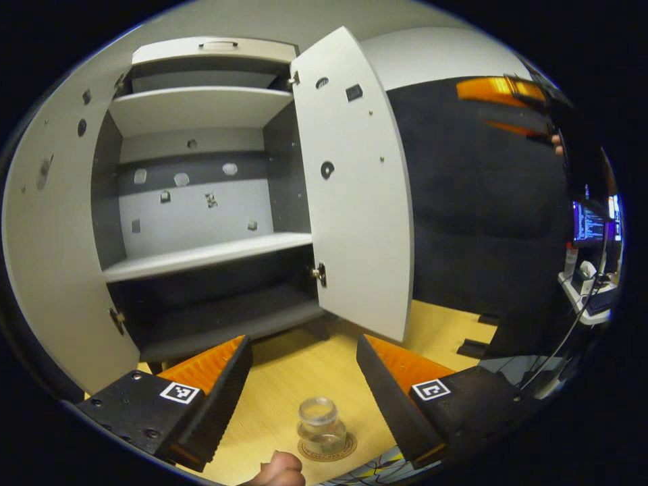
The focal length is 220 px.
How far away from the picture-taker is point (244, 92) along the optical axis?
0.404m

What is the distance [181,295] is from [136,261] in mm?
211

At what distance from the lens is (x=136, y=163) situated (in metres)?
0.435

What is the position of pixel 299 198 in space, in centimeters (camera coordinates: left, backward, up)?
(6.4, -56.1, 13.6)

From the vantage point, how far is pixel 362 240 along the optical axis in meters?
0.381

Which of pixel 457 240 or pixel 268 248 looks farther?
pixel 457 240

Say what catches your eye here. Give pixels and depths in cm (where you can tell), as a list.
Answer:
- coaster (345, 449)
- cabinet (195, 202): 58.4 cm
- pale wood-grain table (303, 374): 40.9 cm

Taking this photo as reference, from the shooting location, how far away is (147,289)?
18.48 inches

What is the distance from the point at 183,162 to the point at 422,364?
0.767m

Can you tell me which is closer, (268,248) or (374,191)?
(374,191)

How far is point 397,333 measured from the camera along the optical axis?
1.102ft

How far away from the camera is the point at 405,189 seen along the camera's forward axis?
0.938 ft

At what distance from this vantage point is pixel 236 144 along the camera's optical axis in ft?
2.111

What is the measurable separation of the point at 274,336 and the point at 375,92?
0.722 m

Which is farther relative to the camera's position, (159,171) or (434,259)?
(434,259)

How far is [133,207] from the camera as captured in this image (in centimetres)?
45.3

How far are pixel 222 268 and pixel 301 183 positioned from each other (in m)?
0.387

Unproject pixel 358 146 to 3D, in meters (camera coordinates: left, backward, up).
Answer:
(-0.064, -0.338, 0.189)
